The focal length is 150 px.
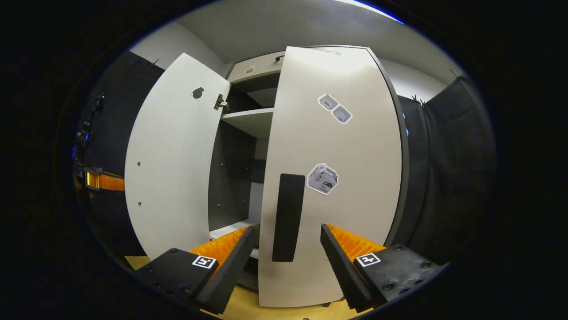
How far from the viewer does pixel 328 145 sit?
212mm

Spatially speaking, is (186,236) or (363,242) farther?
(186,236)

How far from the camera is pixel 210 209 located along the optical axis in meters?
0.401

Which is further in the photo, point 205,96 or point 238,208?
point 238,208

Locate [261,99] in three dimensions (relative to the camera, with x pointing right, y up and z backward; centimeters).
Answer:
(-10.6, 33.8, -58.5)

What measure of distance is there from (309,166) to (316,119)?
8.9cm

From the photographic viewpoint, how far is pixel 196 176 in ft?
1.146

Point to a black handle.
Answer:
[288,217]

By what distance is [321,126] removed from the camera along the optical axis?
0.217 meters

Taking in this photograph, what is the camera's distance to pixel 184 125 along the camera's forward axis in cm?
29.6

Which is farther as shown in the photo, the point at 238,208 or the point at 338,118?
the point at 238,208

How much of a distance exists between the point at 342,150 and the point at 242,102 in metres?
0.487

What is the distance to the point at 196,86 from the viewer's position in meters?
0.297

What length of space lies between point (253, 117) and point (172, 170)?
299 mm

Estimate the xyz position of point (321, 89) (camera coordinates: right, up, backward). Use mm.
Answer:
(69, 158, -225)

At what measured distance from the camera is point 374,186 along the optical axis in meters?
0.191

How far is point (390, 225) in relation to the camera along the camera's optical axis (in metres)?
0.173

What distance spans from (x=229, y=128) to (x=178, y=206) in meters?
0.349
